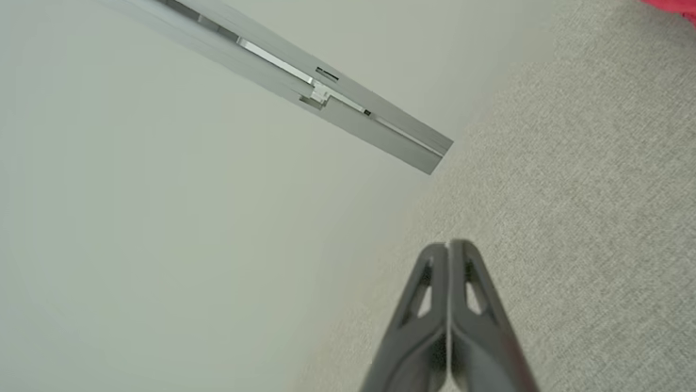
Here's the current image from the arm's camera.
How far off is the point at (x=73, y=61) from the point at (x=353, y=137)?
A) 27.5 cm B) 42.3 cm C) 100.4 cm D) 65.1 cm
B
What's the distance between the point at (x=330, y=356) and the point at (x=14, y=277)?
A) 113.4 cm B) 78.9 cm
B
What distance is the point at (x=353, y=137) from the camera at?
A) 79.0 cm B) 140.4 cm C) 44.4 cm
A
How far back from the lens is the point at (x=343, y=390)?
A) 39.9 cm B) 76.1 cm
A
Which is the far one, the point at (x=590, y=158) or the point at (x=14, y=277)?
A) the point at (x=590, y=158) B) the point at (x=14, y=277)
B
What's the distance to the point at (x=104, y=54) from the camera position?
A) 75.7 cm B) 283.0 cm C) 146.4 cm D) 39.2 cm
A
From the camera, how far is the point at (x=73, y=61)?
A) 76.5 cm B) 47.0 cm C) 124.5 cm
A
